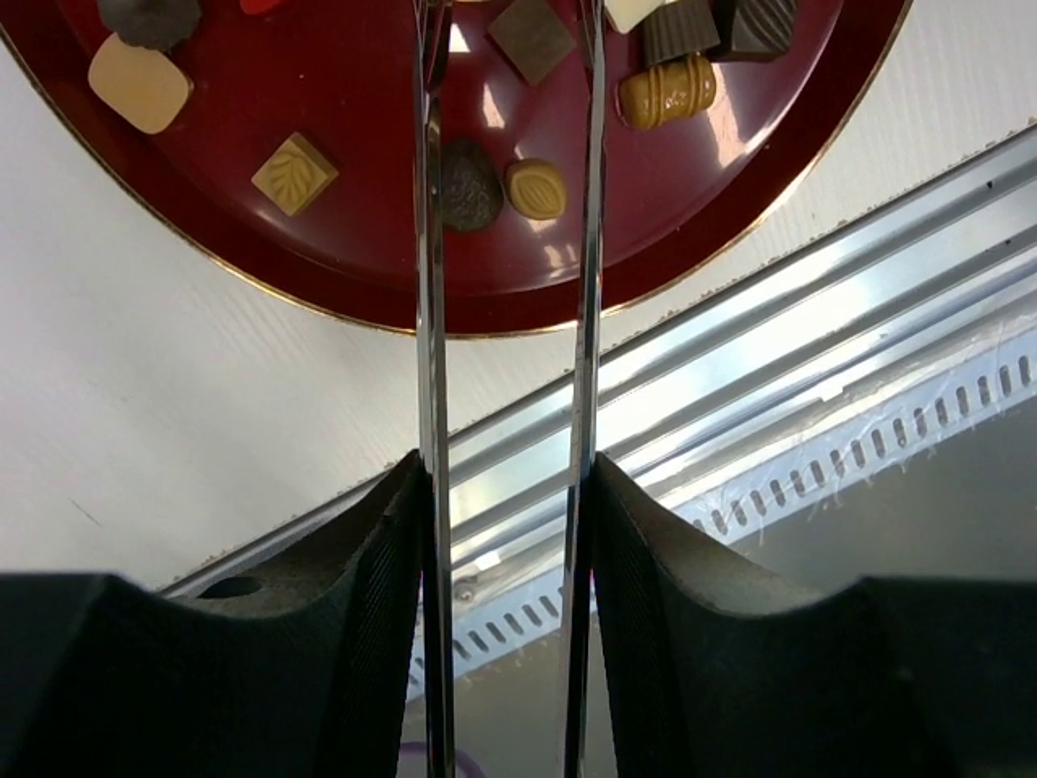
Prompt: Could you tell me how long the small dark chocolate @ <473, 193> is in the real world (mm)? Format: JSON
Response: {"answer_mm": 33}

Prompt: What's the small dark chocolate @ <473, 193>'s width (mm)? Format: JSON
Response: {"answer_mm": 22}

Prompt: What's the depth to the red plate (mm)? Format: JSON
Response: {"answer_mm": 221}

